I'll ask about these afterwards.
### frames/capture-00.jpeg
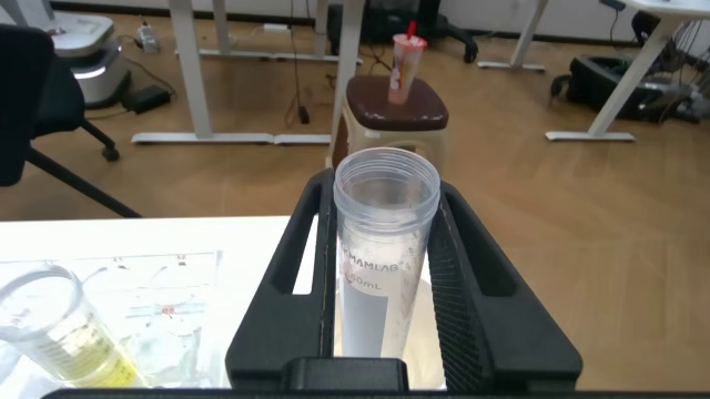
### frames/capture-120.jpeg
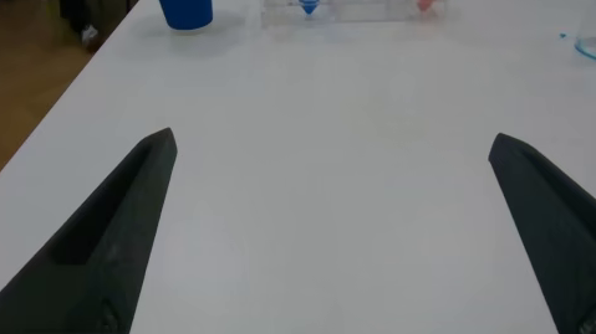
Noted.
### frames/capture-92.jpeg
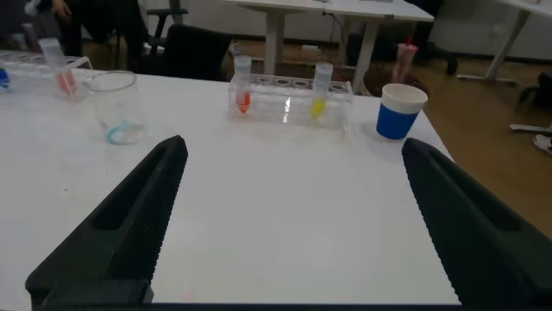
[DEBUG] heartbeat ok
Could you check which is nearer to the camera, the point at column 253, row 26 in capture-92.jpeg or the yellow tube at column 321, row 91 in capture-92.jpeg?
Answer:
yellow tube at column 321, row 91 in capture-92.jpeg
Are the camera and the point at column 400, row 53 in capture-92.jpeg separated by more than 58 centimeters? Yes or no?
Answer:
Yes.
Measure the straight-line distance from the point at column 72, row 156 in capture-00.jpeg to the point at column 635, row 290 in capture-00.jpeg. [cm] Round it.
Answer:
219
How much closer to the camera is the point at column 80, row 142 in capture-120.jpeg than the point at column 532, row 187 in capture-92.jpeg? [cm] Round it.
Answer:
118
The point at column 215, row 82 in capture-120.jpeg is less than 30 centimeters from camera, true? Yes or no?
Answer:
No.
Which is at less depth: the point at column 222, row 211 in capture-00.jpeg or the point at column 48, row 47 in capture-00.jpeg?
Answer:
point at column 48, row 47 in capture-00.jpeg
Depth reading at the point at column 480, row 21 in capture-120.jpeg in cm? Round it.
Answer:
51
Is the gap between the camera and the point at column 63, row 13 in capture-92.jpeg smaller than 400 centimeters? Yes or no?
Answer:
Yes.
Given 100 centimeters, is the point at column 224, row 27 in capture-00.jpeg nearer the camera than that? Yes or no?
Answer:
No.
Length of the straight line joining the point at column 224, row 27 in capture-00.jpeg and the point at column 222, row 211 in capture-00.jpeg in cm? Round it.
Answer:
137
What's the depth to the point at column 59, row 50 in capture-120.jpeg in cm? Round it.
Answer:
207
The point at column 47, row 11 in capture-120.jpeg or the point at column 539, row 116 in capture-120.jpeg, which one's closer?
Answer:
point at column 539, row 116 in capture-120.jpeg
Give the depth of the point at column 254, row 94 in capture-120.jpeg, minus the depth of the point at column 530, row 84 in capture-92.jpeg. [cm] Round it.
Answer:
-226
